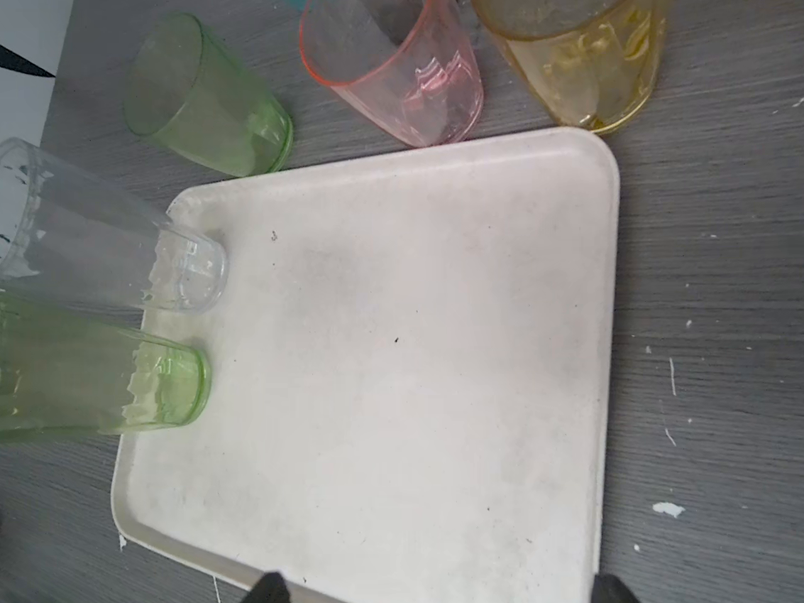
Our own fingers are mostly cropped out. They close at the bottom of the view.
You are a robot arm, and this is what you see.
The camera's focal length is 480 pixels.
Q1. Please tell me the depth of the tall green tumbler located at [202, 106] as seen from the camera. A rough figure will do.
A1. 307 millimetres

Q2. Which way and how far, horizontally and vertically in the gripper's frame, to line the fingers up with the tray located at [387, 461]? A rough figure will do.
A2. left: 40 millimetres and down: 111 millimetres

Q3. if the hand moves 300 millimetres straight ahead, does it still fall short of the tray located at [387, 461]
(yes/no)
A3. no

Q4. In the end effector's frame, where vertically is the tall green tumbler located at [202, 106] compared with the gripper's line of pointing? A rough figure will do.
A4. up: 68 millimetres

